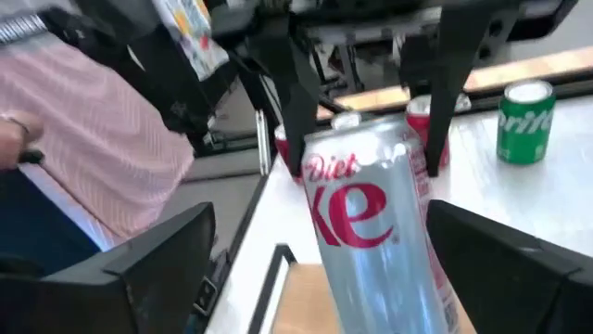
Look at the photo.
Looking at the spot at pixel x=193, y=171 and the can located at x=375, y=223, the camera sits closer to the can located at x=375, y=223.
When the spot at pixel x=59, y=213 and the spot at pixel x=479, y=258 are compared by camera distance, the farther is the spot at pixel x=59, y=213.
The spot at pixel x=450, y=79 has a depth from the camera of 144 mm.
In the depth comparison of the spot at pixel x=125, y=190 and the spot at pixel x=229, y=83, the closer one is the spot at pixel x=125, y=190.
